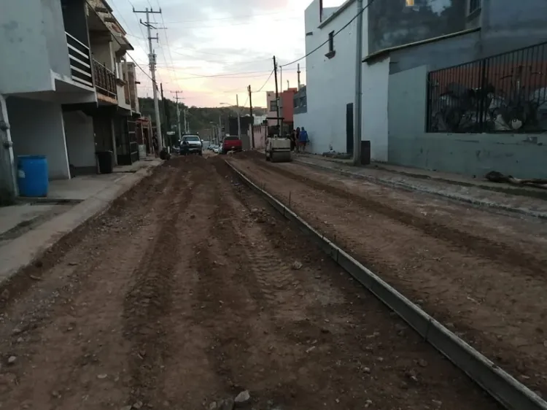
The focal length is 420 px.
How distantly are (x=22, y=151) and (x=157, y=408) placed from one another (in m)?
14.4

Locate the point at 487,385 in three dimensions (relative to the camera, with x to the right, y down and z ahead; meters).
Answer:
(1.46, 1.23, 2.89)

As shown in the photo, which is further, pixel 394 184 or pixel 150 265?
pixel 394 184

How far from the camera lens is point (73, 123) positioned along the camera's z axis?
61.7ft

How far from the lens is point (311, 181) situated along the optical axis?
14.9 m

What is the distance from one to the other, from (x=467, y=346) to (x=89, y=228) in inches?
288

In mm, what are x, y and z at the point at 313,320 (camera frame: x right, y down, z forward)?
(385, 1098, 4031)

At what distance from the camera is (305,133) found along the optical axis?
1373 inches

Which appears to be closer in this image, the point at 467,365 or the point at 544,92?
the point at 467,365

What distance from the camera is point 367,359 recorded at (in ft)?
11.0

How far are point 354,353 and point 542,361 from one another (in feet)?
4.55

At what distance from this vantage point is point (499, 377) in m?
2.84

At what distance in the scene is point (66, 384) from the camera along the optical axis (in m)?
3.12

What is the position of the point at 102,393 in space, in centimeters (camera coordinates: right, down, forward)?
(-120, 133, 299)

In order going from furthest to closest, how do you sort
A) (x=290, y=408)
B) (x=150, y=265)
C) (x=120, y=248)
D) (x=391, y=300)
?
(x=120, y=248) > (x=150, y=265) > (x=391, y=300) > (x=290, y=408)

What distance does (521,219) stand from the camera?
7.87 m

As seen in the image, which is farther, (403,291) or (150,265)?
(150,265)

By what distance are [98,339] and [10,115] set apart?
13.5 meters

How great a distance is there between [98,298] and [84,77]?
41.4 feet

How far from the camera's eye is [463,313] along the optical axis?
4008 mm

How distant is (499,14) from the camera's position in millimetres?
17984

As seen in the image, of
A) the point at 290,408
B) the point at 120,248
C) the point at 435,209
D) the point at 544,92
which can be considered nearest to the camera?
the point at 290,408

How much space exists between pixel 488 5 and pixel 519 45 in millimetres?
2235
